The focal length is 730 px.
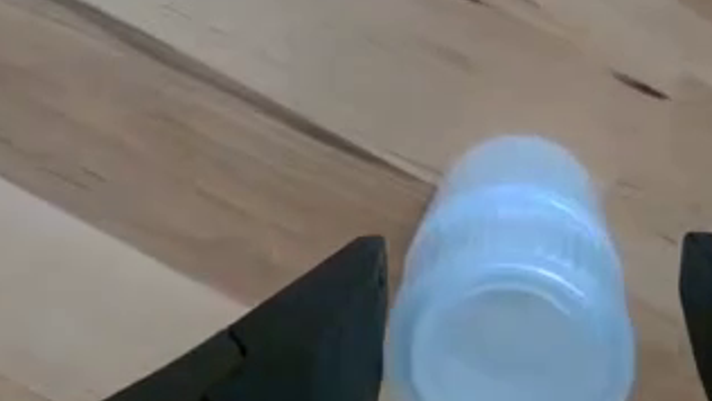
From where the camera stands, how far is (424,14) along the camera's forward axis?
139 mm

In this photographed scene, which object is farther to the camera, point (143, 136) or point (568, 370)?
point (143, 136)

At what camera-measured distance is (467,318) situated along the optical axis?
0.089 metres

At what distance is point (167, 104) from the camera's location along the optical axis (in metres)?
0.157

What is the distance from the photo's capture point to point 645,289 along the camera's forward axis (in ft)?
0.474

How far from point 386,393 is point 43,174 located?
87mm

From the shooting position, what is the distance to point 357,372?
88 millimetres

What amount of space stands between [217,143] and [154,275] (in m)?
0.034

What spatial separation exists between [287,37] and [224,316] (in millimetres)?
63

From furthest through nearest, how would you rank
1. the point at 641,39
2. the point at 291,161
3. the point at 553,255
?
the point at 291,161 > the point at 641,39 > the point at 553,255

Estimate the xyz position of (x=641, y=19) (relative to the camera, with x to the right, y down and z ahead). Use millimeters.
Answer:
(54, -34, 130)

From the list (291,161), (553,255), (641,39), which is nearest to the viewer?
(553,255)

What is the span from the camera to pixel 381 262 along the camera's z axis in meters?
0.100

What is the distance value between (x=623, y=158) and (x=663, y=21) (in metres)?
0.028

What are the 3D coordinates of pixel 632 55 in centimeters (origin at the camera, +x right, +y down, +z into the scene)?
(5.3, -2.8, 13.2)

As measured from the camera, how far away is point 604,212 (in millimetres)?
142

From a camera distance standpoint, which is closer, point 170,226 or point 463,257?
point 463,257

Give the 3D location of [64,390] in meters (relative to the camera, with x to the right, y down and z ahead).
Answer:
(-0.065, 0.043, 0.184)

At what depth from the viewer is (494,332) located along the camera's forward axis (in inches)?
3.50

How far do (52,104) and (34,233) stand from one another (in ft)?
0.097

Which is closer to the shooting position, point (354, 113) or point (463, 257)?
point (463, 257)

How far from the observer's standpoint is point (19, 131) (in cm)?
16.7

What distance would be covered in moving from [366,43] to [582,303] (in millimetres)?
77
